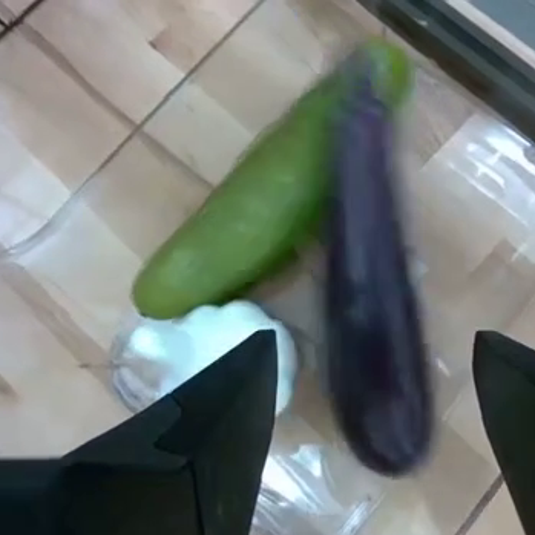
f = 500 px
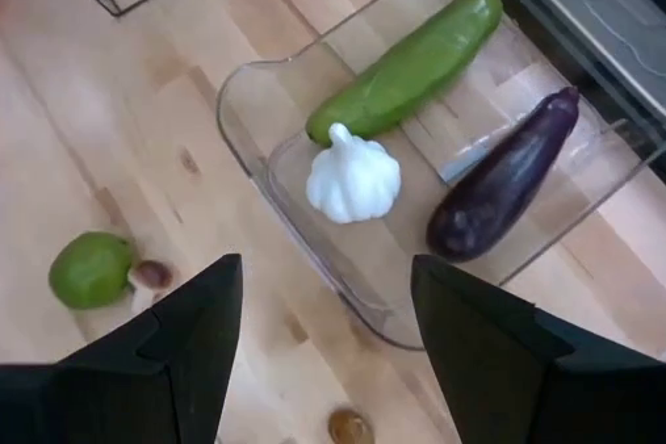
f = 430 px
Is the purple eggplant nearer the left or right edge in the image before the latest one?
right

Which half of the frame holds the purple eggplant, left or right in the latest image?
right

